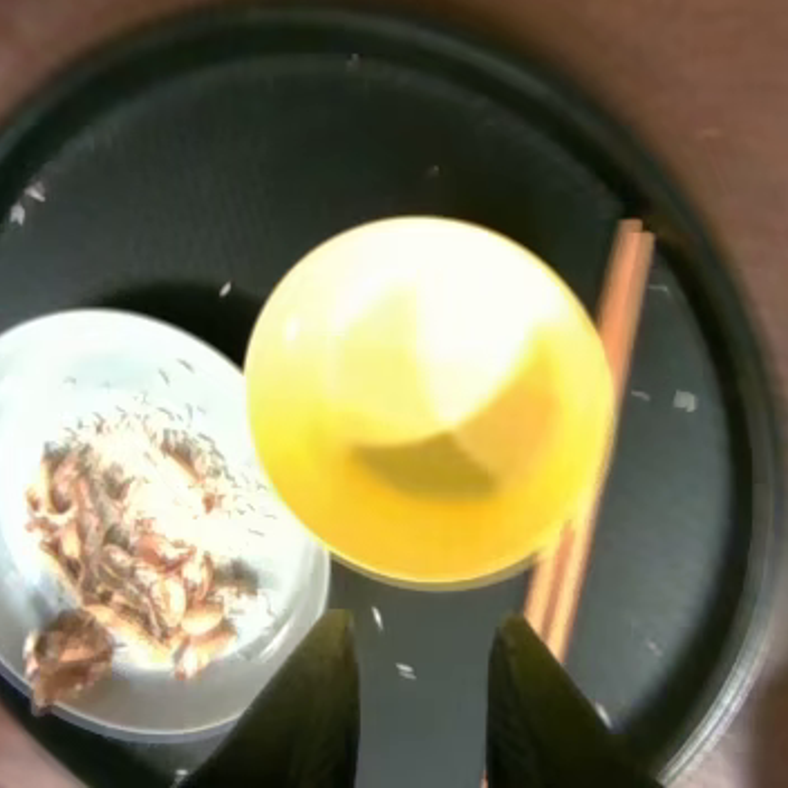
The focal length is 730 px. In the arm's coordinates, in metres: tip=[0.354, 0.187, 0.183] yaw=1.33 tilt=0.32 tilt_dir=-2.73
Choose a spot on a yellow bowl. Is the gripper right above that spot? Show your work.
Yellow bowl: at (433, 399)
Going straight down, the gripper lands at: (510, 396)
Offset right in the image: about -0.029 m
Offset up in the image: about -0.003 m
Image right, in the arm's axes = (cos(yaw), sin(yaw)) = (cos(1.33), sin(1.33)) = (0.238, 0.971)
Image up, in the arm's axes = (-sin(yaw), cos(yaw)) = (-0.971, 0.238)
Move = offset right * image right + offset up * image up = -0.029 * (0.238, 0.971) + (-0.003) * (-0.971, 0.238) = (-0.004, -0.029) m
Target = tip + move = (0.354, 0.187) + (-0.004, -0.029) = (0.350, 0.158) m
Distance to move = sqrt((-0.004)^2 + (-0.029)^2) = 0.029 m
Lined up (within 0.02 m)? 0.029 >= 0.02, so no
